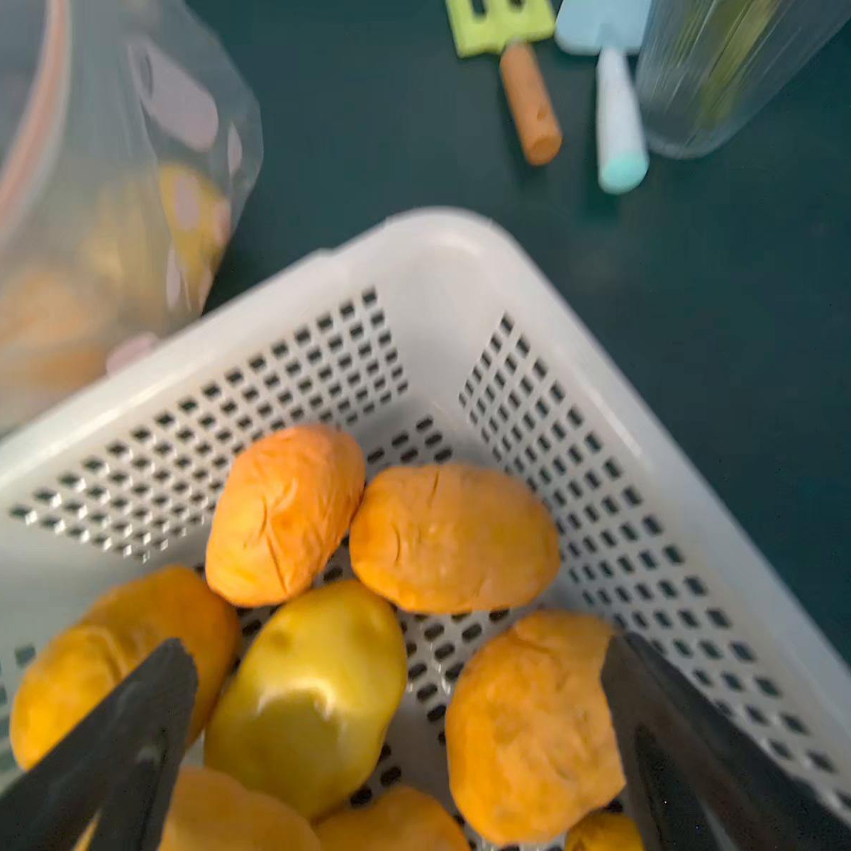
### Would the smooth yellow potato remain out ahead of the end effector after it moves 34 mm forward?
Yes

### how much sideways and how much vertical for the gripper to target the smooth yellow potato
[millimetres] No need to be exact. Just the number. Positive means right and down.
-32, 96

